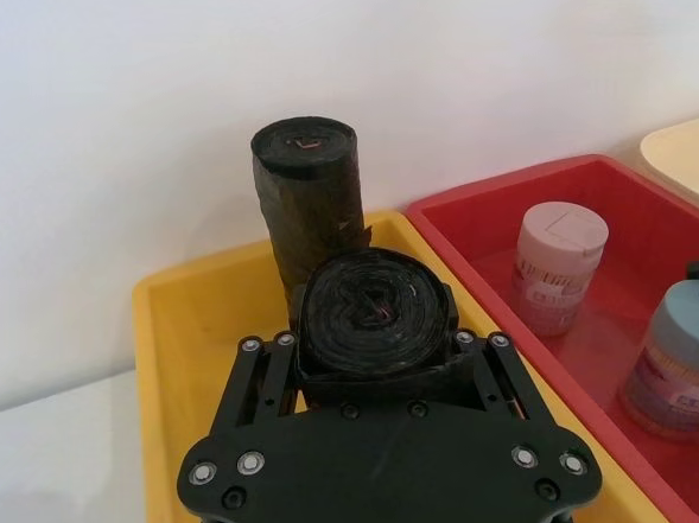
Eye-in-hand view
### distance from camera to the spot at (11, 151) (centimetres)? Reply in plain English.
The spot at (11, 151) is at a depth of 22.8 cm.

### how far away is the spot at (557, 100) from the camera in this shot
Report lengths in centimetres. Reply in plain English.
The camera sees the spot at (557, 100) at a depth of 33.6 cm.

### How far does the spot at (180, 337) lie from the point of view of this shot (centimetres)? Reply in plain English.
The spot at (180, 337) has a depth from the camera of 31.4 cm.

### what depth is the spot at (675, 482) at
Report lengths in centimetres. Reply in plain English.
The range from the camera to the spot at (675, 482) is 24.9 cm.

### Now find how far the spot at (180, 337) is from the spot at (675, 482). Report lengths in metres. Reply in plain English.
From the spot at (675, 482) to the spot at (180, 337) it is 0.307 m.

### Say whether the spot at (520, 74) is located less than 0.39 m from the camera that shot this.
Yep.

